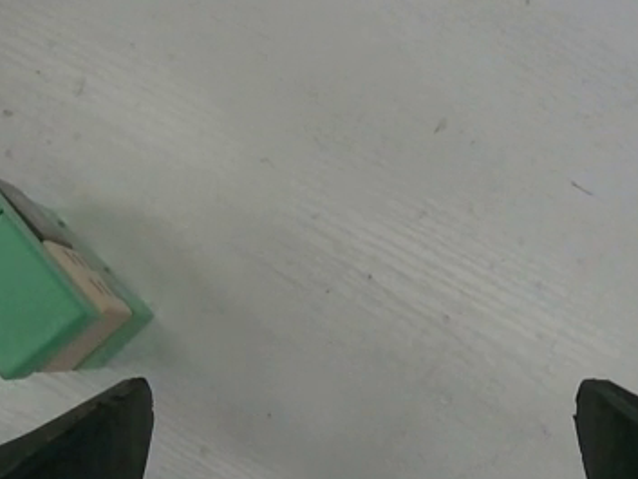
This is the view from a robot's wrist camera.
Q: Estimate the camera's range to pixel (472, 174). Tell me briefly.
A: The camera is separated from pixel (472, 174) by 28.2 cm.
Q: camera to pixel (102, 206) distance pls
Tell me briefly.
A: The distance between the lens and pixel (102, 206) is 28.4 cm.
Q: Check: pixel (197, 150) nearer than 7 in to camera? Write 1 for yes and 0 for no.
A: 0
